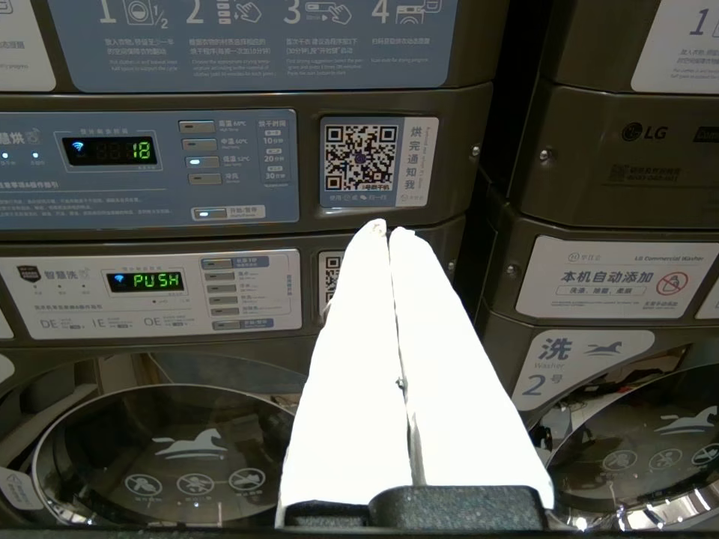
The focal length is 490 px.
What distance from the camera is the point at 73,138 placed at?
36.9 cm

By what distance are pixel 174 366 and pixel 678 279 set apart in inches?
21.93

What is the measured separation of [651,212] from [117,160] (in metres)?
0.480

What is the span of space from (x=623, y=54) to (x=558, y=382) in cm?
38.9

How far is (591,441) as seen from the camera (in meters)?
0.723

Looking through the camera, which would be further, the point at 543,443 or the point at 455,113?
the point at 543,443

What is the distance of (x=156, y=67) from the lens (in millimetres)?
348

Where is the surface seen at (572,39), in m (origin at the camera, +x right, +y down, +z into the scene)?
(0.170, -0.185, 0.400)

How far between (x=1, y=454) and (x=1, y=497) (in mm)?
105

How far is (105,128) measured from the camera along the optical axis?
0.368 meters

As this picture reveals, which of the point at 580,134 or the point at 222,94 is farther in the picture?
the point at 580,134

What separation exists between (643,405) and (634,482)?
20.2 centimetres

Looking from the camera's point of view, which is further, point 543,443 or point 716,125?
point 543,443

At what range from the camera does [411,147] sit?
422 millimetres

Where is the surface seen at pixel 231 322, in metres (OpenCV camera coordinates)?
(-0.133, 0.054, 0.501)

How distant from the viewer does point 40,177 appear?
1.260ft

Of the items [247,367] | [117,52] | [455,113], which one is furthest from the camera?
[247,367]

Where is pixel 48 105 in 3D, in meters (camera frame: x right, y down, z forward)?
(-0.229, -0.121, 0.353)

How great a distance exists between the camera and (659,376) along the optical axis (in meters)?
0.636

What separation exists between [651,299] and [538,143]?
0.233 m

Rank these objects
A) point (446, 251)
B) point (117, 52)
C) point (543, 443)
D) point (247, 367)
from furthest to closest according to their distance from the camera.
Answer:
point (543, 443)
point (247, 367)
point (446, 251)
point (117, 52)

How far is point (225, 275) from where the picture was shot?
1.525ft

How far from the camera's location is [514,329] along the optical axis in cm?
57.3
